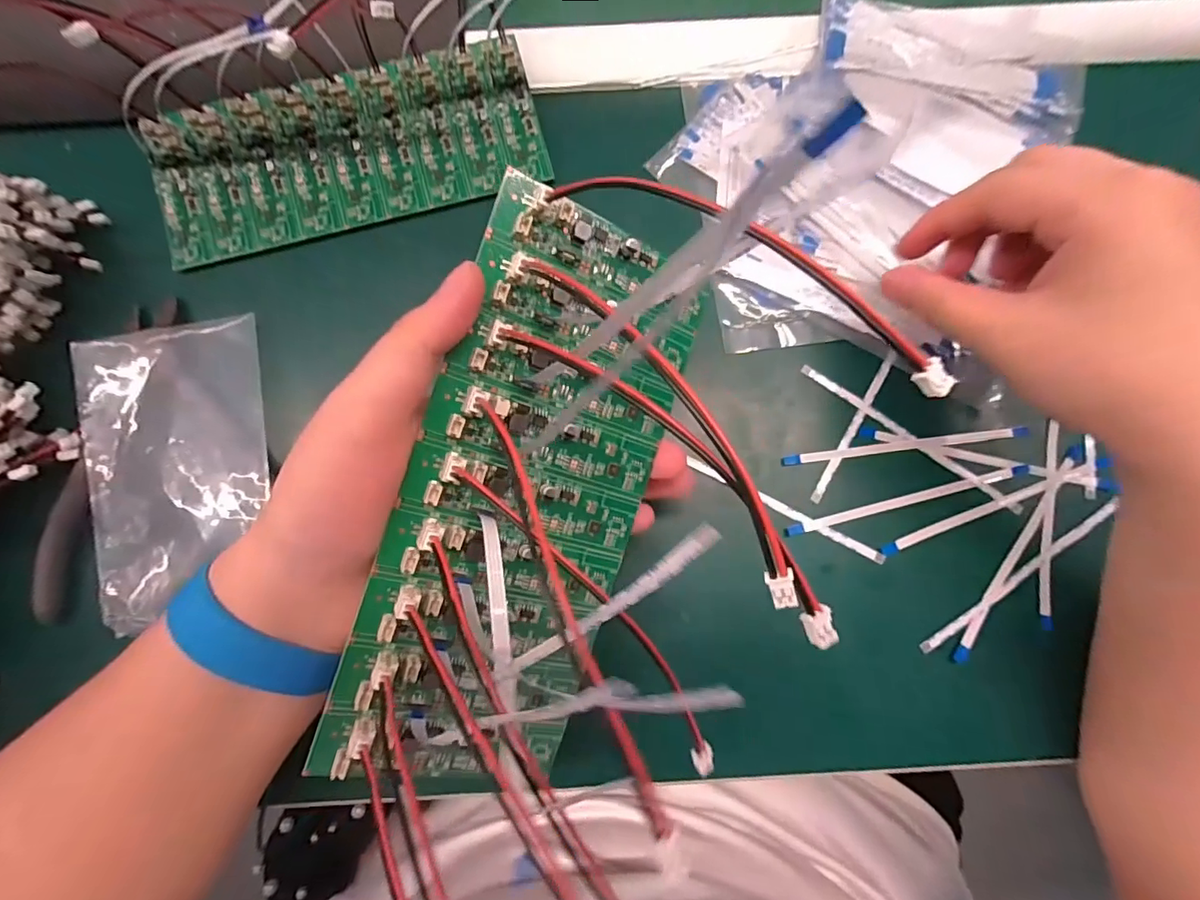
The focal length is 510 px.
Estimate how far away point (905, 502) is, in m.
0.236
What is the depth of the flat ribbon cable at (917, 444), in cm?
24.1
